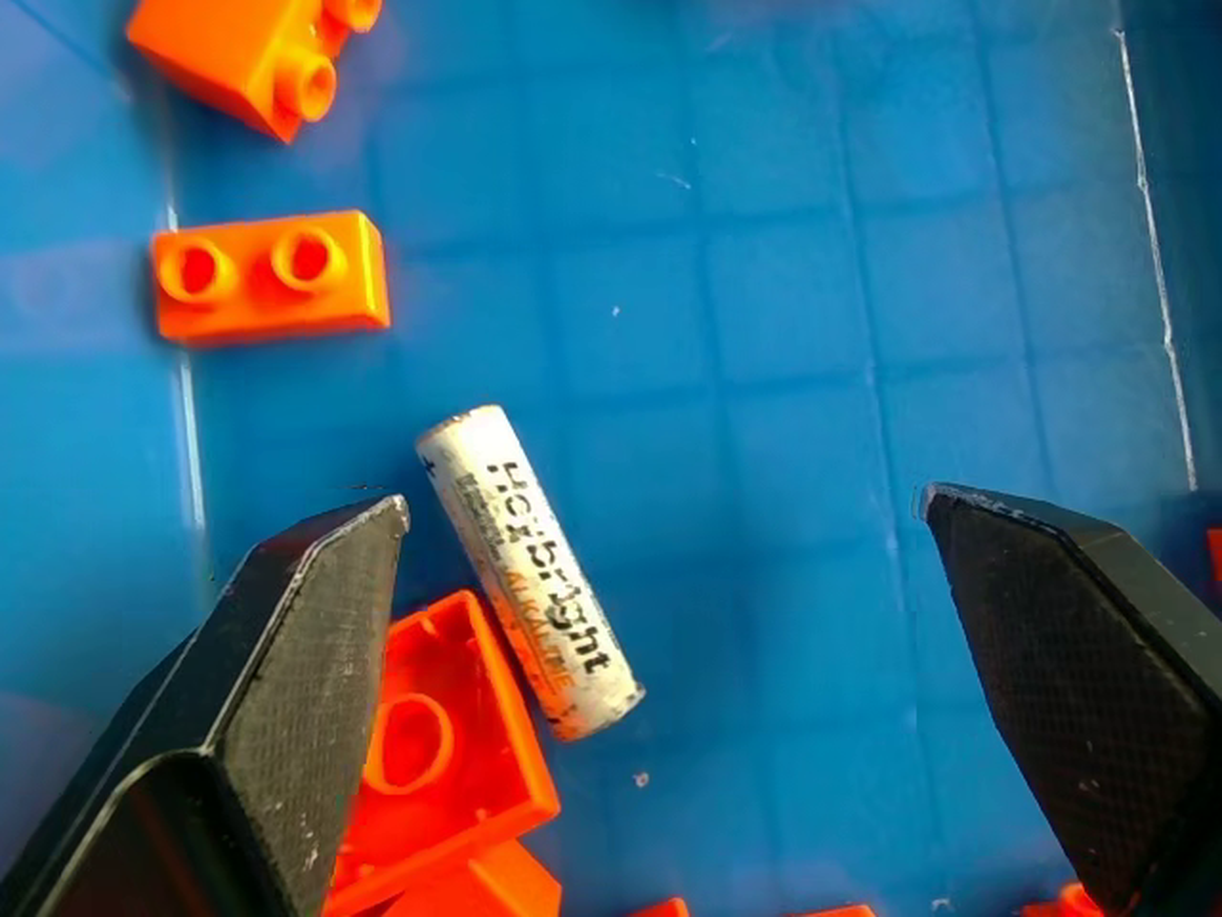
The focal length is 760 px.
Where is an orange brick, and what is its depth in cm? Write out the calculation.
Location: (298, 276)
Endpoints: (158, 291), (384, 268)
Span in the image = √((384 − 158)² + (291 − 268)²) = 227 px
Real span ≈ 3.1 cm
Depth = focal length × real span ÷ span in the image = 760 × 3.1 ÷ 227 = 10.4 cm
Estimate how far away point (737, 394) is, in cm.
12.0
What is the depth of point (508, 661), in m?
0.110
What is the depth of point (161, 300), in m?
0.107
